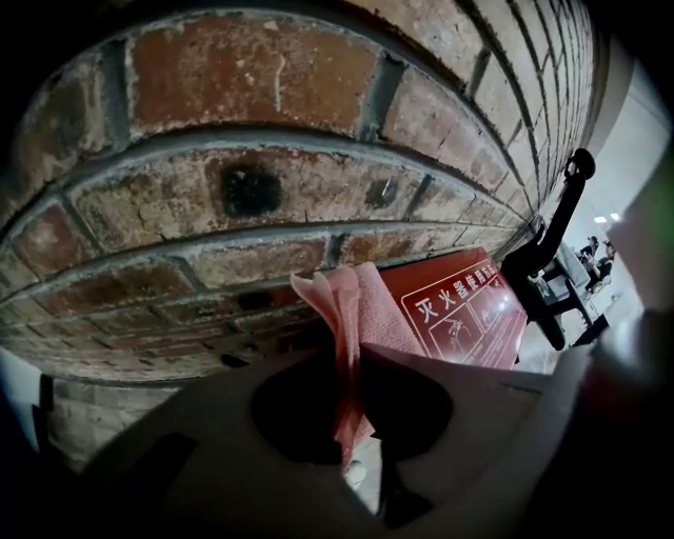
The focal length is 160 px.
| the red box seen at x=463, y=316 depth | 6.0 inches |
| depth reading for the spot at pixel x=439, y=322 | 5.5 inches |
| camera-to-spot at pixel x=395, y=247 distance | 7.1 inches |
